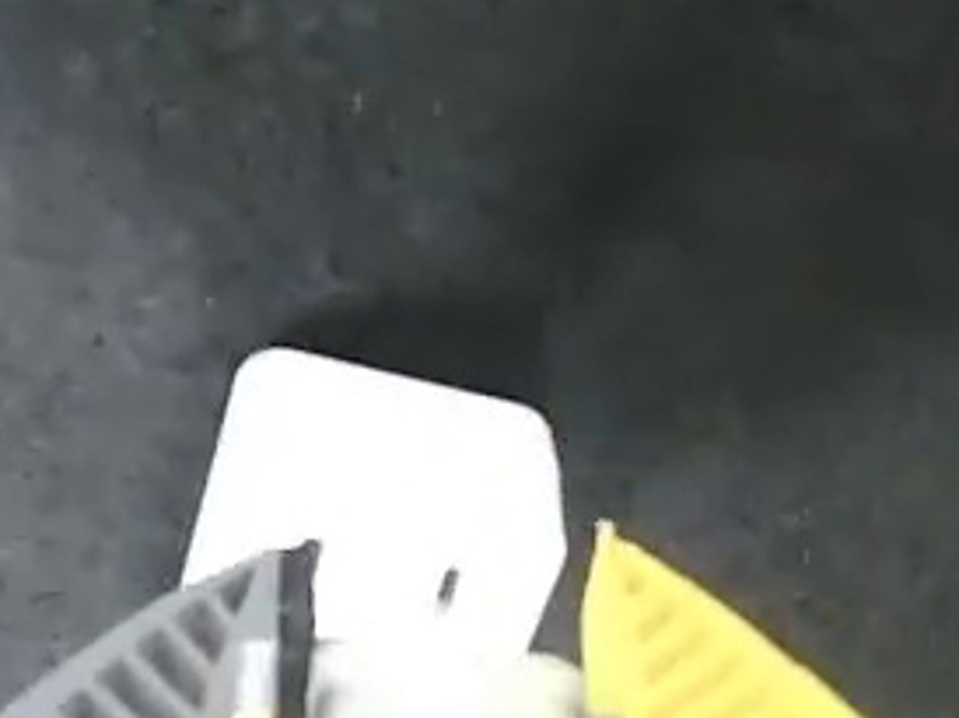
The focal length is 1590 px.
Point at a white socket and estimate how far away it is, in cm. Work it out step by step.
Pixel: (383, 467)
Edges: (211, 470), (564, 558)
Apparent size = √((564 − 211)² + (558 − 470)²) = 364 px
Physical size ≈ 3.2 cm
Distance = focal length × physical size ÷ apparent size = 1590 × 3.2 ÷ 364 = 14.0 cm
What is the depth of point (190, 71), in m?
0.131
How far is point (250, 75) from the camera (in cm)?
13.1
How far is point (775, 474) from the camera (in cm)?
15.0
